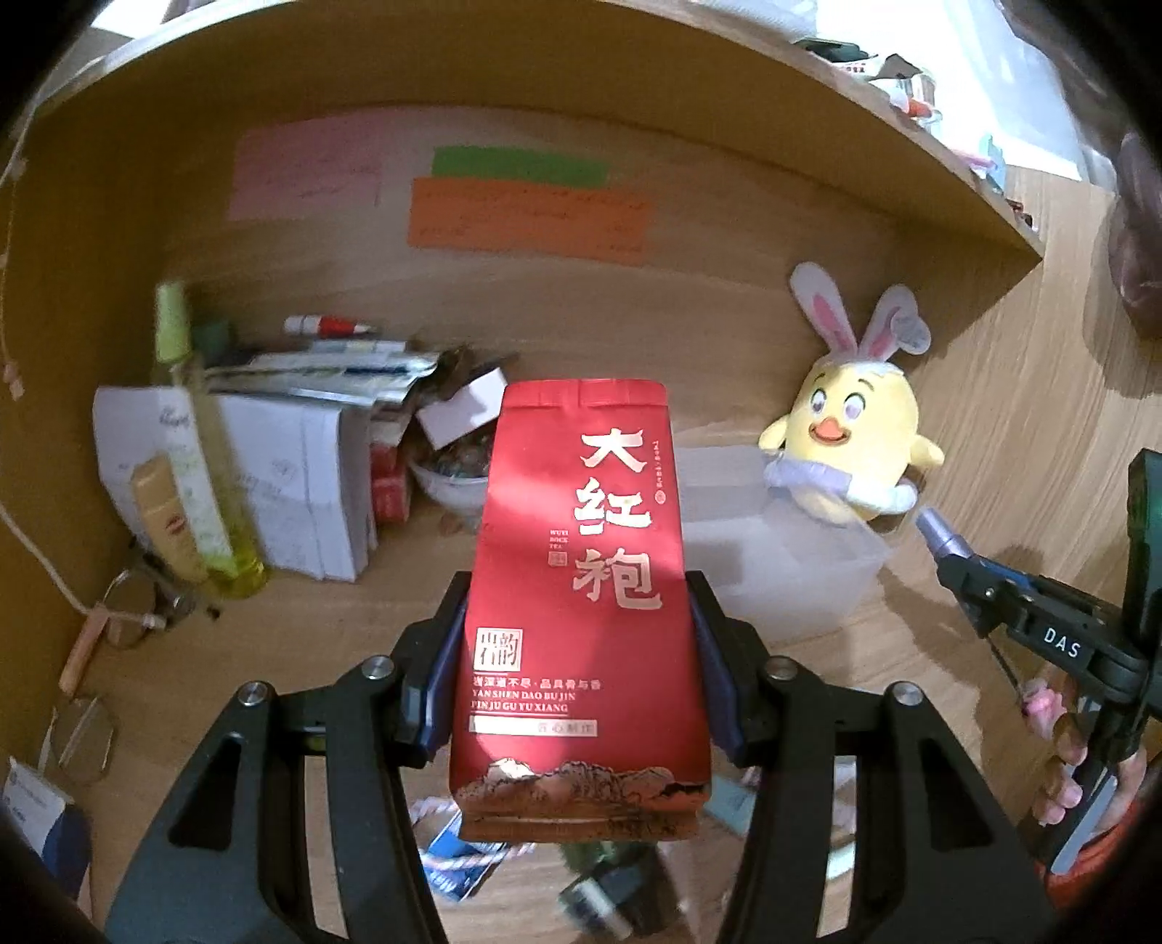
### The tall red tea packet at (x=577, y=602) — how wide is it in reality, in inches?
I'd estimate 2.0 inches.

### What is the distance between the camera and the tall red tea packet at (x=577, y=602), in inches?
About 3.9 inches from the camera.

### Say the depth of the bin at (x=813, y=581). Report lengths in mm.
247 millimeters, roughly.

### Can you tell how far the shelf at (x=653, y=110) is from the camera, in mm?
Maybe 253 millimeters.

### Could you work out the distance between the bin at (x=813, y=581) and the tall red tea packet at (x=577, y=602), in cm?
Around 21.2 centimeters.

